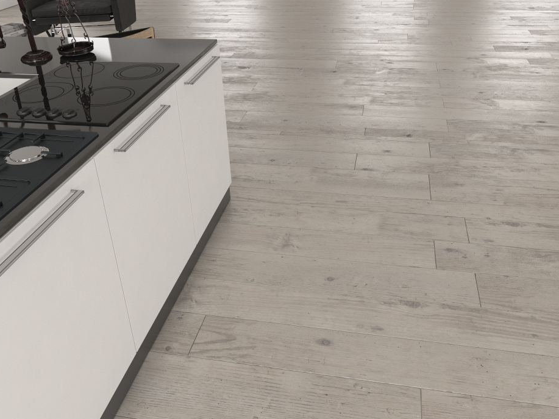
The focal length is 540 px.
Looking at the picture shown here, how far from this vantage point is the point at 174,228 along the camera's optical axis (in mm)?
2163

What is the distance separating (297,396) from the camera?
1.88 meters

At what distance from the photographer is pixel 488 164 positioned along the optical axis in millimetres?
3196

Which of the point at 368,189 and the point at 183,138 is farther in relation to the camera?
the point at 368,189

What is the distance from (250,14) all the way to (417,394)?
6000mm

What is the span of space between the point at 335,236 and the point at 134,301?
110cm

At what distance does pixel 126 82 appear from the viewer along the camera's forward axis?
6.51 ft

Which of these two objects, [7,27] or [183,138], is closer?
[183,138]

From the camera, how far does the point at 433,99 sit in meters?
4.10

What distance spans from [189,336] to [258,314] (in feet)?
0.94

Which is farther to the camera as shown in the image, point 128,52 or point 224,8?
point 224,8

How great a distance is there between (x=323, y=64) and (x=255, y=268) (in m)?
3.03

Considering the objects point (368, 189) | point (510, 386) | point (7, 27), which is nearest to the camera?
point (510, 386)

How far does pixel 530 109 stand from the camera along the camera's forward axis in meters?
3.87

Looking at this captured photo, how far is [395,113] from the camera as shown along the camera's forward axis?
3.91m

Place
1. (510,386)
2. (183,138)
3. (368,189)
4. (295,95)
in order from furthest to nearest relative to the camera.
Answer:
(295,95)
(368,189)
(183,138)
(510,386)

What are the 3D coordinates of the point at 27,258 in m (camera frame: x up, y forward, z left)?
(-0.12, 1.28, 0.59)

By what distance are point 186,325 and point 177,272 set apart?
0.21 metres

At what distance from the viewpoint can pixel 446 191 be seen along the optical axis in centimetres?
296

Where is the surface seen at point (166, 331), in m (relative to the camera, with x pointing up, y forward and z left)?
(-0.47, 2.15, 0.44)

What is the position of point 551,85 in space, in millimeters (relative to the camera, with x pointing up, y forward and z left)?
(999, 4275, -2191)

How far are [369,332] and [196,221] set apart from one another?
880mm

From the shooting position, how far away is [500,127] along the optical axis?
143 inches
